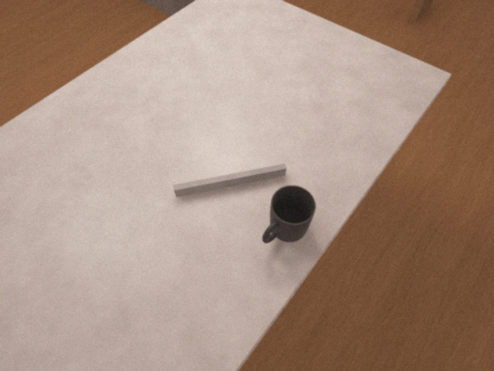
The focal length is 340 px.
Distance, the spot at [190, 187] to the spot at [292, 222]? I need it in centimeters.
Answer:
19.2 centimeters
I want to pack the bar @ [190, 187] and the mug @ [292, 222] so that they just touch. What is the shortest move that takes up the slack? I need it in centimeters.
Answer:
6.6 centimeters
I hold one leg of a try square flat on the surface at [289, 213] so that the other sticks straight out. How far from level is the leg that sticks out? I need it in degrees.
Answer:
89°
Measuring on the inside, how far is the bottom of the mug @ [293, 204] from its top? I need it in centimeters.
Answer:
7.3 centimeters
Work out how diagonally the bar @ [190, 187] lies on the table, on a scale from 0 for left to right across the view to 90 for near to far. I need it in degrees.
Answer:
13°
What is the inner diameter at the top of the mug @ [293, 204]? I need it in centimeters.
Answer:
6.6 centimeters
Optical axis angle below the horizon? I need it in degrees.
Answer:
58°
